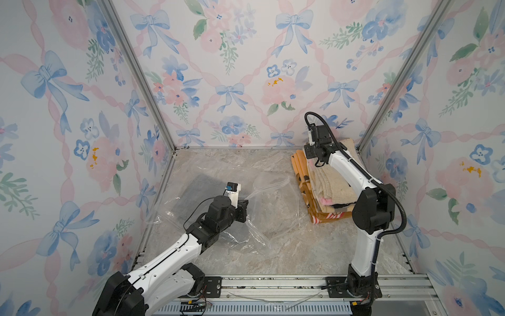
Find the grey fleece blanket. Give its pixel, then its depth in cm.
(195, 189), 98.9 cm
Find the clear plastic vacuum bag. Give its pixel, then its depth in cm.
(273, 203), 99.5 cm
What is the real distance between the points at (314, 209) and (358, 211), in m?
0.373
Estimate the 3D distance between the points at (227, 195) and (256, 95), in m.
0.571
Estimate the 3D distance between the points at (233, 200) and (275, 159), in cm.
53.8
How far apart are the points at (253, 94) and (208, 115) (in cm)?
28.6
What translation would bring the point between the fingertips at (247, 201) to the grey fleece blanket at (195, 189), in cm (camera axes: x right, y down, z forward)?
-26.8, -2.8, 17.6
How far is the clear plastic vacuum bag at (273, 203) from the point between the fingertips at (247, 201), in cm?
22.5
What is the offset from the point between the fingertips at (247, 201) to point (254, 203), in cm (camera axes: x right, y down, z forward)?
2.9, 1.8, 5.9
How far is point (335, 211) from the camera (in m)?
0.874
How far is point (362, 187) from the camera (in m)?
0.548
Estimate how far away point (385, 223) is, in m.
0.559
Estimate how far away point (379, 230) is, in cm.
57.0
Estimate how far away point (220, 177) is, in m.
1.096
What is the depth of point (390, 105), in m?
1.003
